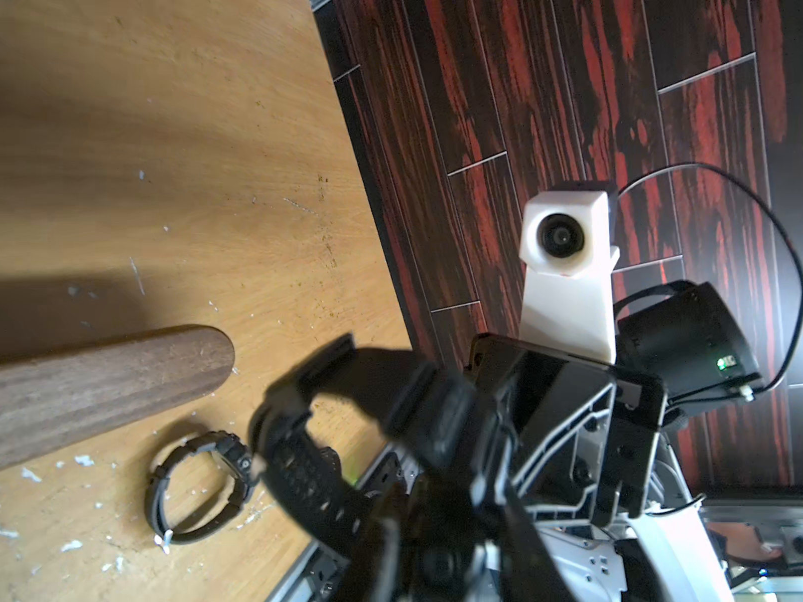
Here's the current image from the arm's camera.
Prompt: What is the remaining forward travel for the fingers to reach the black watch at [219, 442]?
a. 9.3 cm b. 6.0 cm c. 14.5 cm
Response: c.

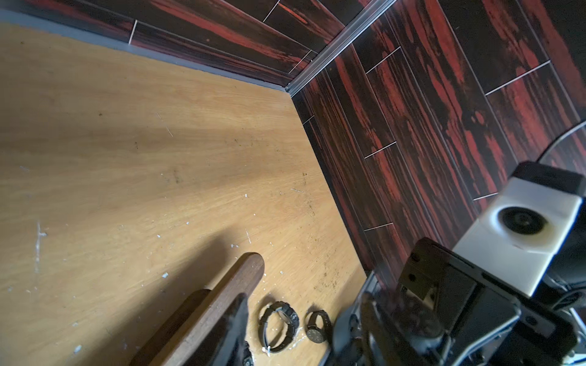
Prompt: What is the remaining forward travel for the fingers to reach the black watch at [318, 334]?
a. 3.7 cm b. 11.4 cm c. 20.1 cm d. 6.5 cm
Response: c.

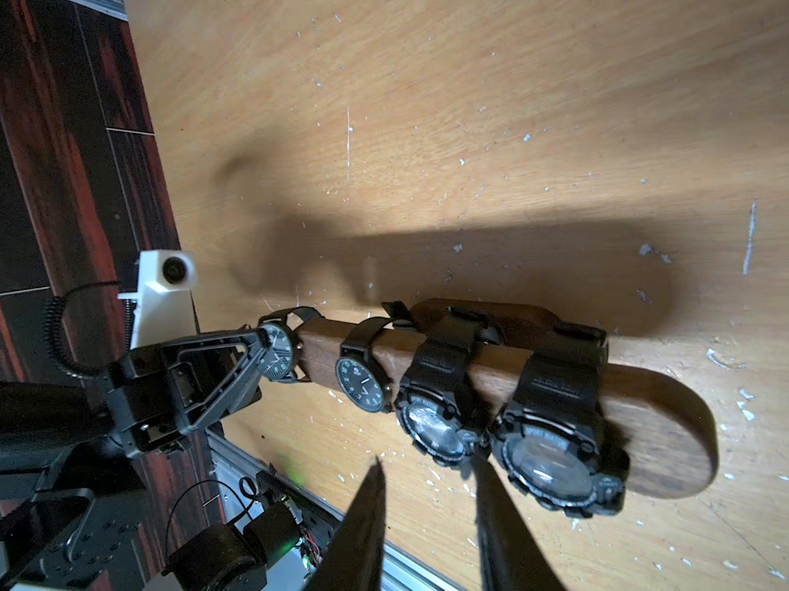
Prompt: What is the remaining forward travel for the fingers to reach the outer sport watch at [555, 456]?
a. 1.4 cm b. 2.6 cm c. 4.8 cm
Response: b.

